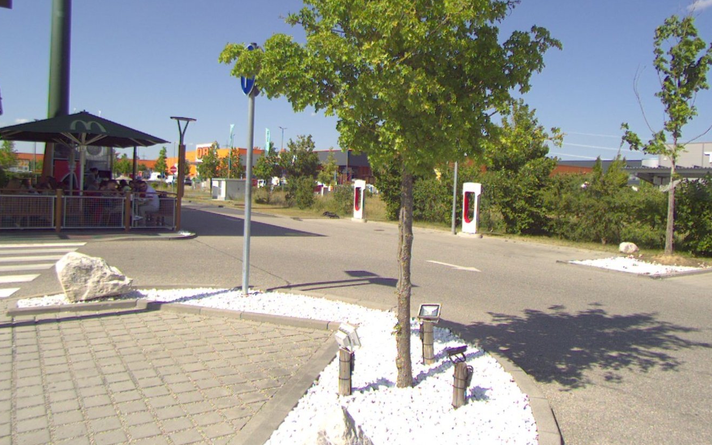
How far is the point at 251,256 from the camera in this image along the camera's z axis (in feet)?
31.9

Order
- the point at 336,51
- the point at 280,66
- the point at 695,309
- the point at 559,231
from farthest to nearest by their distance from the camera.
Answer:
the point at 559,231
the point at 695,309
the point at 280,66
the point at 336,51

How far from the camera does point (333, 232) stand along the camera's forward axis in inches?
642

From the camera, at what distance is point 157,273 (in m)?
7.63

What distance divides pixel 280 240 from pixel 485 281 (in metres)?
5.96

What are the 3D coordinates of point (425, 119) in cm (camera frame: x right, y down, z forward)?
(42, -60, 321)

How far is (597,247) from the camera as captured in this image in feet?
49.8

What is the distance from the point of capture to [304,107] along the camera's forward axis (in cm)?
358

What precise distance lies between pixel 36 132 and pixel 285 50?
13.9 metres

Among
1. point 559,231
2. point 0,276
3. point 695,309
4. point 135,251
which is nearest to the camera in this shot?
point 0,276

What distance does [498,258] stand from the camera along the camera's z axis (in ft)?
39.8

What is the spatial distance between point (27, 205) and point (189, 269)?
6.71 meters

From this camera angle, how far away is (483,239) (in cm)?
1675

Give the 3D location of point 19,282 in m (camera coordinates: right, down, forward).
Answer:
(-4.42, 0.76, 6.76)

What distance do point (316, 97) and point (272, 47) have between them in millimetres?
496

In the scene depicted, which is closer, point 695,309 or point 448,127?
point 448,127

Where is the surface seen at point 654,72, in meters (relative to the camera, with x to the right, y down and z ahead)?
(7.55, -3.66, 13.74)

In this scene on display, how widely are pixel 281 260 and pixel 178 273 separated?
2132 mm

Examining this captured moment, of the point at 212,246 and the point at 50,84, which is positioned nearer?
the point at 212,246

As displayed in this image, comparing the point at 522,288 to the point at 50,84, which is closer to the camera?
the point at 522,288

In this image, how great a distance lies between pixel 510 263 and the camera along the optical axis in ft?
36.8

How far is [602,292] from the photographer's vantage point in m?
8.27

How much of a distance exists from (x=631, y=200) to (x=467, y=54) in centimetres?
1436
